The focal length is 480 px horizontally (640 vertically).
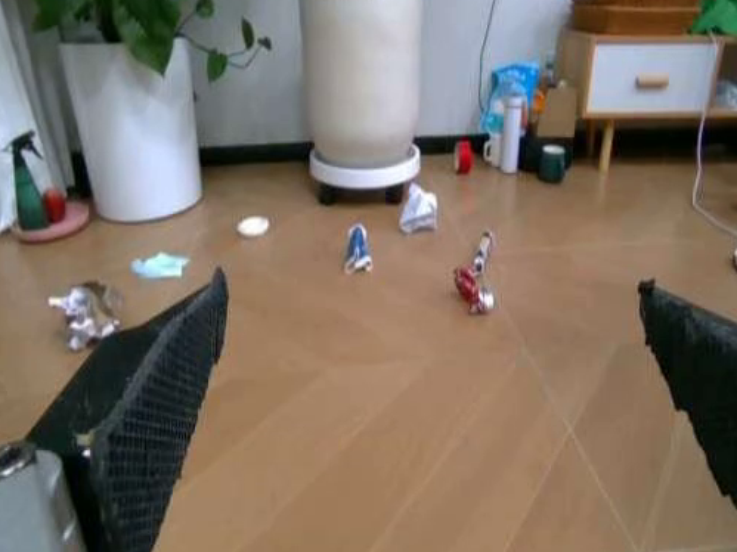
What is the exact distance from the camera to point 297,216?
1.596 meters

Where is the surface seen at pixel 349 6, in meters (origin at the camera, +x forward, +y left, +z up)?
(1.420, 0.056, 0.600)

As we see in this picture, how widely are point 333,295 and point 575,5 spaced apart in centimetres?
146.7

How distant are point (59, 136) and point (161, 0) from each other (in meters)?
0.715

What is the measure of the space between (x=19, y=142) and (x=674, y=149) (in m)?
2.541

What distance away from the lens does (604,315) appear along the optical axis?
1.087 metres

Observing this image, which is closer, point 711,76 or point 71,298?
point 71,298

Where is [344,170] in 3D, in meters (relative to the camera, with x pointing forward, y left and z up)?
(1.587, 0.077, 0.263)

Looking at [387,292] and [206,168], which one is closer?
[387,292]

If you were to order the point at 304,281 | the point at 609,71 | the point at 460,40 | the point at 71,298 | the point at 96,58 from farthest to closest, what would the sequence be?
the point at 460,40, the point at 609,71, the point at 96,58, the point at 304,281, the point at 71,298

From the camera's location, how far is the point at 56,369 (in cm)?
97.3

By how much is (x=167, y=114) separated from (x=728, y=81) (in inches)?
84.71

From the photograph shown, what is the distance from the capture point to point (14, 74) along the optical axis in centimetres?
146.9

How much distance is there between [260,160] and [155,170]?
0.585 meters

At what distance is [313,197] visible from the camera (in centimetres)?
172.9

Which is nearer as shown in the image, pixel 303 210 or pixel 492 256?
pixel 492 256

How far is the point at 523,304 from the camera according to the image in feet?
3.713

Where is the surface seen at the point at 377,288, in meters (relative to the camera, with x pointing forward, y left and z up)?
(1.206, -0.023, -0.024)

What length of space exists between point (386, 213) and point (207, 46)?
0.952 metres

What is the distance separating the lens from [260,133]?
206.4 cm

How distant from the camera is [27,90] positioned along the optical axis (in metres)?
1.522

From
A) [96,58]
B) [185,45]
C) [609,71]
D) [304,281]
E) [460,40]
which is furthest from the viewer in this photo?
[460,40]

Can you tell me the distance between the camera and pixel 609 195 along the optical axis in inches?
66.40
